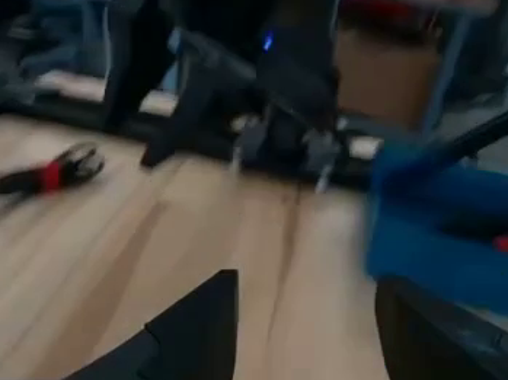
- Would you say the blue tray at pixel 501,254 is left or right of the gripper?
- right
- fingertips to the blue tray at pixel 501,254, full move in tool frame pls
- right: 180 millimetres; down: 108 millimetres; forward: 260 millimetres
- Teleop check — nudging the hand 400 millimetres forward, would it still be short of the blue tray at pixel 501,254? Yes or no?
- no
